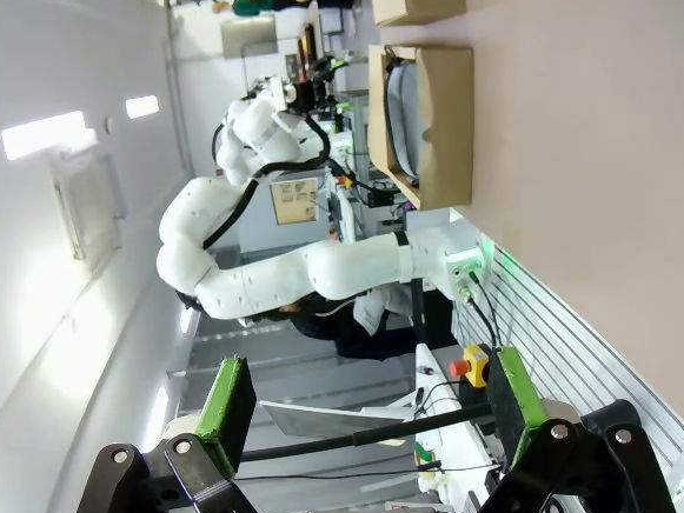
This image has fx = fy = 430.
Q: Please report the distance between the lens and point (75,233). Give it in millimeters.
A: 2497 millimeters or so.
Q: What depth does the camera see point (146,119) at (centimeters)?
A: Close to 406.8 centimeters.
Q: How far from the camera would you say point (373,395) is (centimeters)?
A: Looks like 365.8 centimeters.
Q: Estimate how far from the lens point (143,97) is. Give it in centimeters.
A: I'd estimate 398.1 centimeters.
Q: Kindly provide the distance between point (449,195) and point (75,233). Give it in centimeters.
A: They're about 269.3 centimeters apart.
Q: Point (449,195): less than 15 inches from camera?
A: No.
